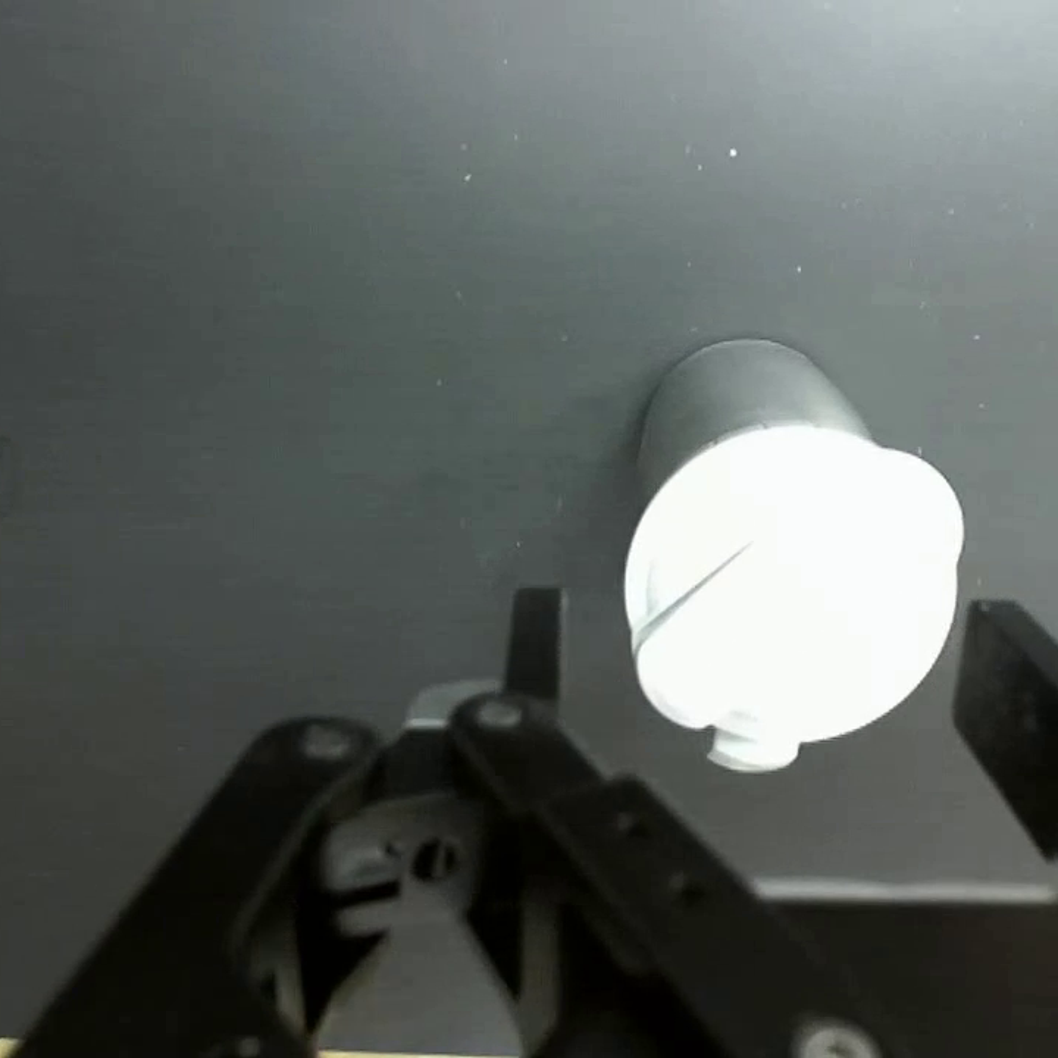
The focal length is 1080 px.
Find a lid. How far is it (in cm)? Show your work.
Position in the image: (801, 573)
Edge pixels: (626, 598), (955, 598)
Apparent size = 955 - 626 = 329 px
Actual size ~ 9.0 cm
Distance = focal length * actual size / apparent size = 1080 * 9.0 / 329 = 29.5 cm
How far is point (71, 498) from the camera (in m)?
0.560
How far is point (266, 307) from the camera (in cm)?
52.2
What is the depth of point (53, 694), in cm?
59.3
